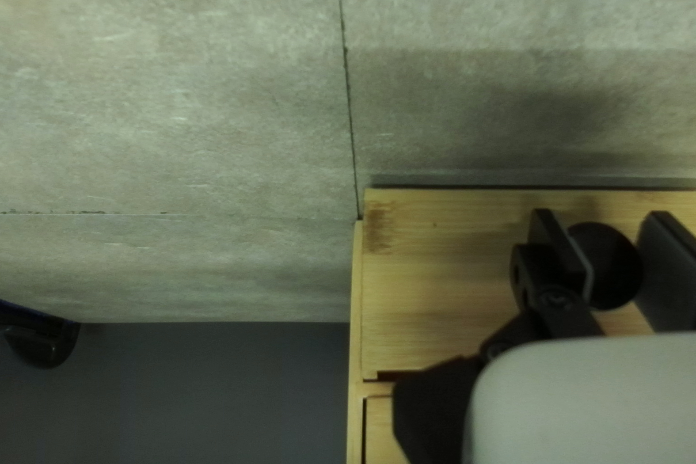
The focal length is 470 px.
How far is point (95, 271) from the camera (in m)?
0.327
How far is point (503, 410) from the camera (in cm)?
7.1
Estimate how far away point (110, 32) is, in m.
0.121
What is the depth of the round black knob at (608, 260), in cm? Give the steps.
Actual span ≈ 2.9 cm
Edge pixels: (597, 222), (622, 305)
Span in the image = sqrt((622 - 597)^2 + (305 - 222)^2) = 87 px
Depth = focal length * actual span / span in the image = 470 * 2.9 / 87 = 15.7 cm
